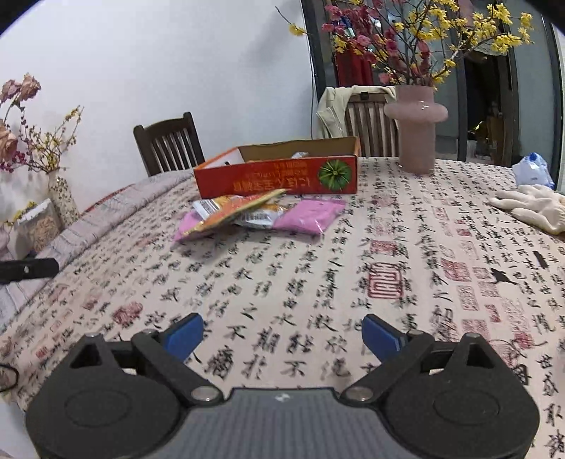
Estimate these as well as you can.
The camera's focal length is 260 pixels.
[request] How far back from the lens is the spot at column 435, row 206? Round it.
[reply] 14 inches
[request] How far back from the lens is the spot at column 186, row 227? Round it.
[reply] 15 inches
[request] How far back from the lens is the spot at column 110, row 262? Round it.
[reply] 15 inches
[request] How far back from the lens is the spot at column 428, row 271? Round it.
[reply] 10 inches
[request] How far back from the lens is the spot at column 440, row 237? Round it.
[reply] 11 inches
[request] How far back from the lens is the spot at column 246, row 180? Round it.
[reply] 19 inches
